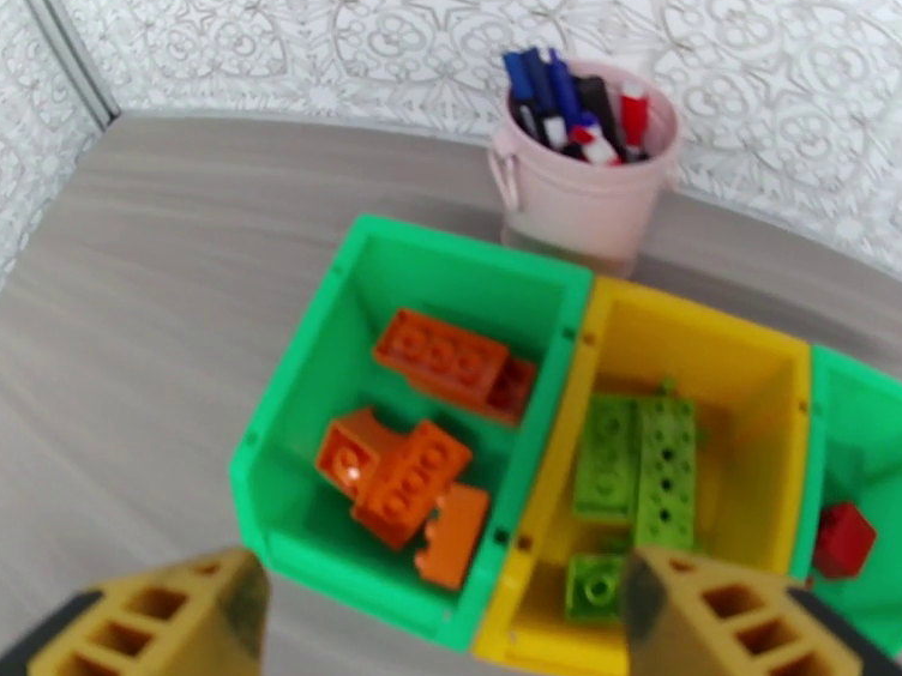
> Reading the scene right to left like a line of text, which comes first, the pink pen cup seen at (581,191) or the red lego seen at (845,537)?
the red lego
> Which of the image's two halves, left or right, should you print if you want the part of the yellow bin seen at (695,321) in the print?
right
> Suppose a robot must pull the yellow bin seen at (695,321), not push it, so it ends up further off-centre in the image. Which side of the yellow bin seen at (695,321) should the gripper hold, left or right?
right
